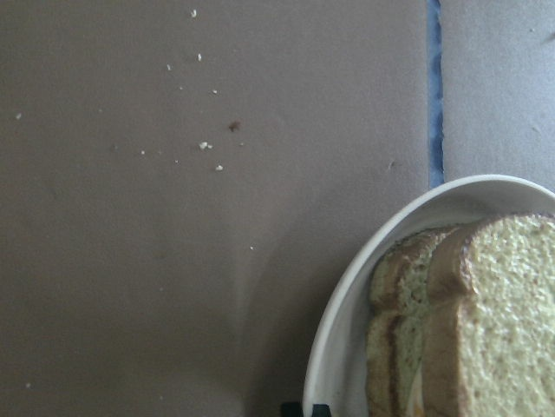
1. Distance to the plate at pixel (347, 321) exceeds distance to the sandwich at pixel (486, 321) by how much? [cm] Roughly is fine.
Approximately 3 cm
2. I wonder if the spot at pixel (244, 50) is further away from the camera than the spot at pixel (21, 281).
Yes
3. The spot at pixel (293, 147) is how far from the camera? [cm] Roughly is fine.
Approximately 18 cm
4. What's the range from the camera to the spot at pixel (192, 336)? [cm] Roughly is fine.
Approximately 16 cm
5. how about the spot at pixel (215, 155), is it farther than 30 cm from the camera
No
6. Taking 20 cm as the threshold, is the spot at pixel (445, 399) beyond it from the camera?
No
7. If I drew a straight line from the plate at pixel (347, 321) to the spot at pixel (215, 155), how long would it be? [cm] Roughly is fine.
Approximately 9 cm
8. How far does the camera sit from the spot at pixel (93, 164)? [cm] Roughly is fine.
Approximately 15 cm
